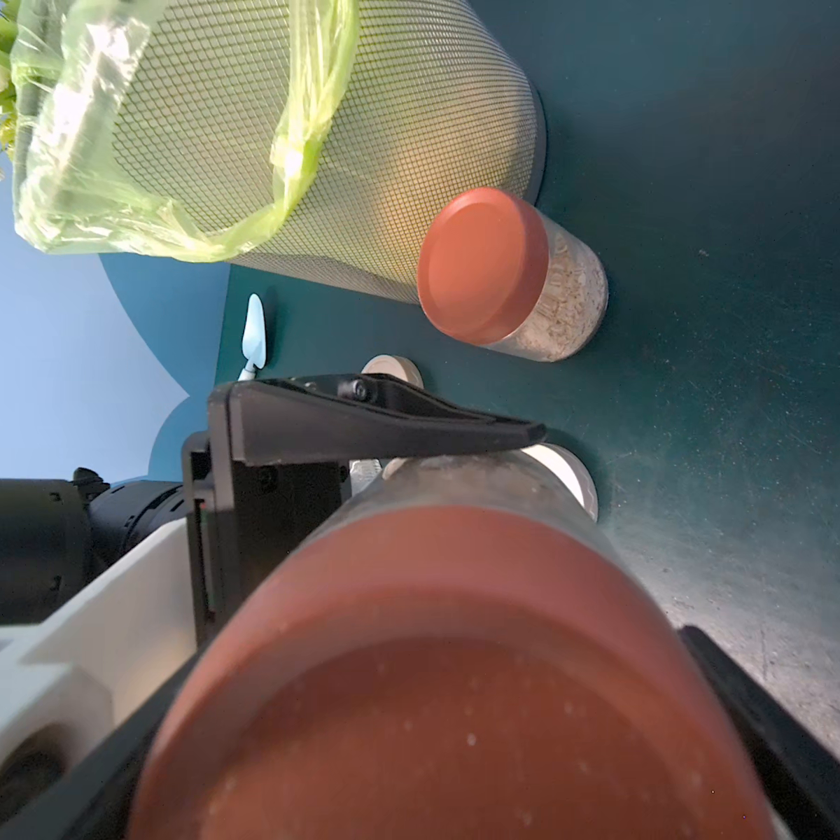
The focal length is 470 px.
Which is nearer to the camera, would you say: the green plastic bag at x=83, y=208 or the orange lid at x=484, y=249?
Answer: green plastic bag
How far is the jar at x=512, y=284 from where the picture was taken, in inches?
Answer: 9.7
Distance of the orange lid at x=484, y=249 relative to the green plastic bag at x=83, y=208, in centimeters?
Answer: 18.7
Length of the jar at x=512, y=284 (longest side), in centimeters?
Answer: 12.3
